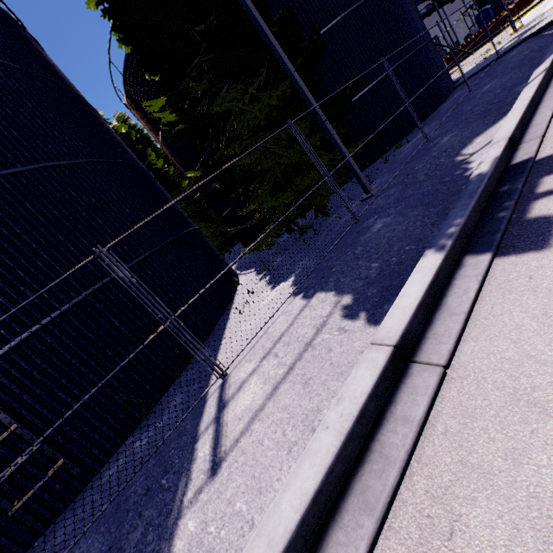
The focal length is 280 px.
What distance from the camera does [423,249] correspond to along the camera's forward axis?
16.0 feet

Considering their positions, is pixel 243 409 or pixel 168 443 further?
pixel 168 443

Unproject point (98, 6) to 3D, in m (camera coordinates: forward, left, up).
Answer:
(9.58, 6.18, 9.35)

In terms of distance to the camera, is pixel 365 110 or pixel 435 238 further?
pixel 365 110

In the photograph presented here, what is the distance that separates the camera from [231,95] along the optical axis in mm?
9875

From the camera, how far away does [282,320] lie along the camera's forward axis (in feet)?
18.3

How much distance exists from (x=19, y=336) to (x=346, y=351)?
20.2ft

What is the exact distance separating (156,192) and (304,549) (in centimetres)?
1112

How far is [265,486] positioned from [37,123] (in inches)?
388

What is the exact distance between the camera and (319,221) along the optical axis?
11.2 m

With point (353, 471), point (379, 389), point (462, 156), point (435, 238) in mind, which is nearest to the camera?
point (353, 471)

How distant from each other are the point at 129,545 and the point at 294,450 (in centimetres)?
241

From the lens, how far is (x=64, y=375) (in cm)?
562

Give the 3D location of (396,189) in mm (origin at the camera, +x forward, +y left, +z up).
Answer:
(7859, -3402, 2468)

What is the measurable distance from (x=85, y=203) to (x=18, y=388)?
450 cm

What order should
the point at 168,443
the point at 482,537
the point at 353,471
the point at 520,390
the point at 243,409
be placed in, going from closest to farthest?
1. the point at 482,537
2. the point at 520,390
3. the point at 353,471
4. the point at 243,409
5. the point at 168,443

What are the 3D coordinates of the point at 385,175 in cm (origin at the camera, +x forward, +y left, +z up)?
(990, -391, 360)

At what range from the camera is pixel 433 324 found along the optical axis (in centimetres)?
298

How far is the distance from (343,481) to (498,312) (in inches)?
83.2

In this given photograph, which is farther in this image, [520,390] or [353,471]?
[353,471]

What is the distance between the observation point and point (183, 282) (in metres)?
8.59

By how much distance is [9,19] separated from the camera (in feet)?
30.5

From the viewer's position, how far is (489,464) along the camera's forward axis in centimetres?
181
